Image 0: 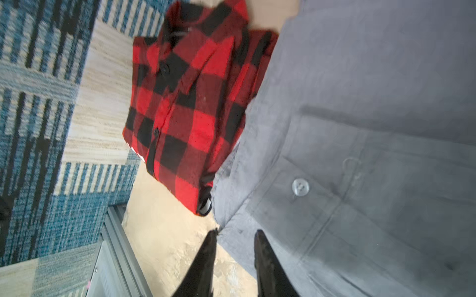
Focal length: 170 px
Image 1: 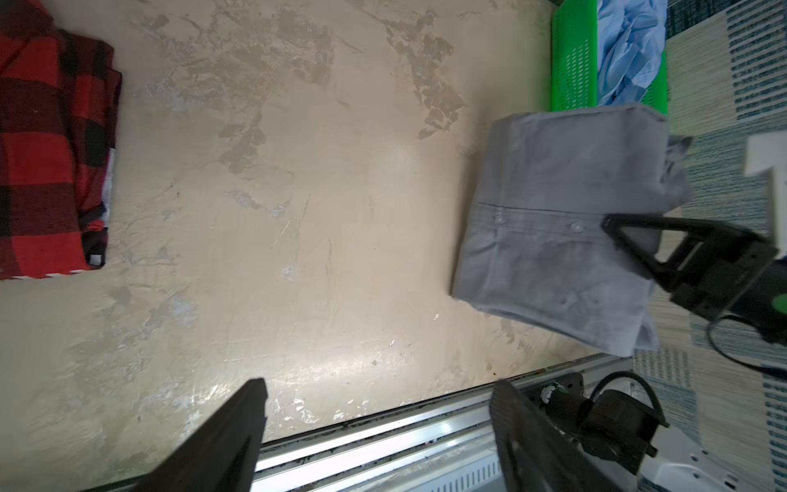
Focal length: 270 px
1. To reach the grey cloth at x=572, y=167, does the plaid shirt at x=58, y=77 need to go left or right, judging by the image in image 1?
Right.
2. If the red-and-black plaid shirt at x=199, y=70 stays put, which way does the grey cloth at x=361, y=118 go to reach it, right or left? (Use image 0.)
Left.
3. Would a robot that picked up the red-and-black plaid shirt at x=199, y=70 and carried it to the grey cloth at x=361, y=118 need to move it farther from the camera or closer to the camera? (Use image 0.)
Closer.
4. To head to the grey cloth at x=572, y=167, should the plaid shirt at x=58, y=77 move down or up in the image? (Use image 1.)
Down.
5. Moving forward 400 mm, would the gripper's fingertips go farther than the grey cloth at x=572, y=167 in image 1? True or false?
True.
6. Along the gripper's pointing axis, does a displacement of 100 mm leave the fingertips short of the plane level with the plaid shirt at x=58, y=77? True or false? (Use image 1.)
True.
